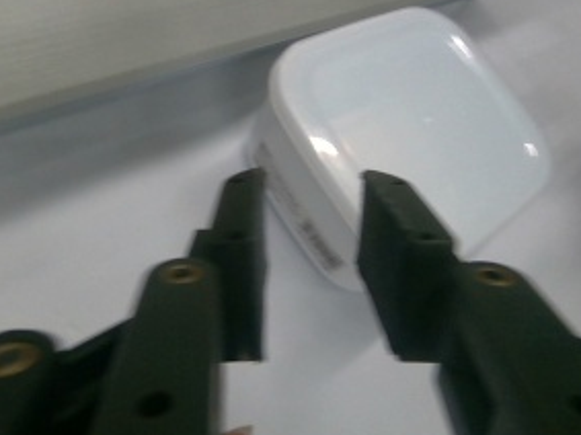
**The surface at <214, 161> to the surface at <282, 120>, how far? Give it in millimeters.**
64

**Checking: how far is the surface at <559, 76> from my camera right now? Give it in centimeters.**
37.3

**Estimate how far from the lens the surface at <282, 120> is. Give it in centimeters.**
17.6

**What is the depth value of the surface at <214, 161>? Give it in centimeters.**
22.8

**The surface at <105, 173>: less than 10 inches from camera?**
yes

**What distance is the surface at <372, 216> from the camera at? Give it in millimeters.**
100

